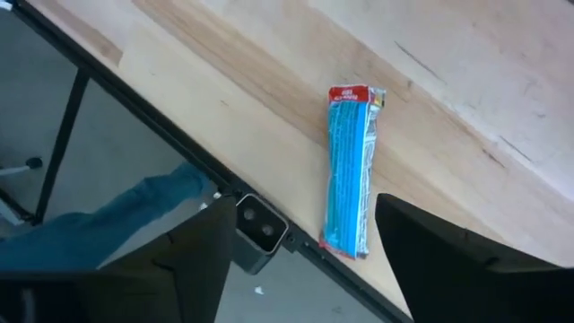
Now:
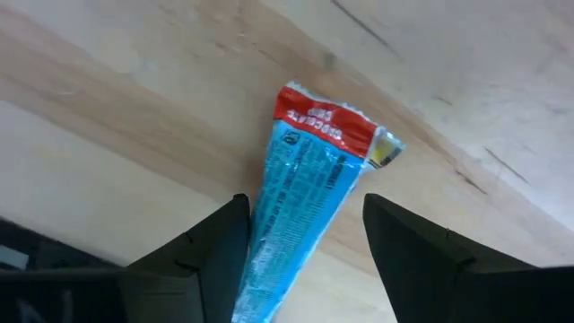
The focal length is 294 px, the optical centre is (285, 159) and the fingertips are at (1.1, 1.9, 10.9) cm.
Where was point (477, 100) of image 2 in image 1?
[490, 106]
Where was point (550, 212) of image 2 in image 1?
[555, 186]
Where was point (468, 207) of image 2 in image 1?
[493, 176]
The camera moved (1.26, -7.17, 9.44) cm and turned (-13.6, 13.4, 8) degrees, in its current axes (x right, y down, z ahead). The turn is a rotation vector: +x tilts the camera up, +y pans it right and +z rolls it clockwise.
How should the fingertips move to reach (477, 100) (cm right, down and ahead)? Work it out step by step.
Same point in image 1: (490, 106)
Lens distortion: small
Corrected for the turn = (490, 106) rotated by (13.6, -13.4, -8) degrees = (399, 18)
Parallax in y = 18 − 100 = -82 px
Pixels from centre = 18 − 159 = -141 px
Depth = (focal length × move down − pixels from centre × move ahead) ÷ parallax = (294 × (-7.17) − (-141) × 9.44) ÷ (-82) = (-2107.98 − (-1331.04)) ÷ (-82) = -776.94 ÷ (-82) = 9.5 cm
Right of the camera = (x − centre x) × depth ÷ focal length = (477 − 285) × 9.5 ÷ 294 = 6.2 cm
Down from the camera = (y − centre y) × depth ÷ focal length = (100 − 159) × 9.5 ÷ 294 = -1.9 cm
Offset = (right, down, depth) − fingertips = (6.2, -1.9, 9.5) − (1.1, 1.9, 10.9) = (5.1, -3.8, -1.4) cm
Would closing now pinch that exact spot? no
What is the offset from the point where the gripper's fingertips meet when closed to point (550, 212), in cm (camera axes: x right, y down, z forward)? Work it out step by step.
Same point in image 1: (555, 186)
Lens distortion: small
Corrected for the turn = (555, 186) rotated by (13.6, -13.4, -8) degrees = (449, 89)
Parallax in y = 89 − 212 = -123 px
Pixels from centre = 89 − 159 = -70 px
Depth = (focal length × move down − pixels from centre × move ahead) ÷ parallax = (294 × (-7.17) − (-70) × 9.44) ÷ (-123) = (-2107.98 − (-660.8)) ÷ (-123) = -1447.18 ÷ (-123) = 11.8 cm
Right of the camera ≈ 10.8 cm
Down from the camera ≈ 2.1 cm
Offset = (right, down, depth) − fingertips = (10.8, 2.1, 11.8) − (1.1, 1.9, 10.9) = (9.7, 0.2, 0.9) cm
Would closing now pinch that exact spot? no
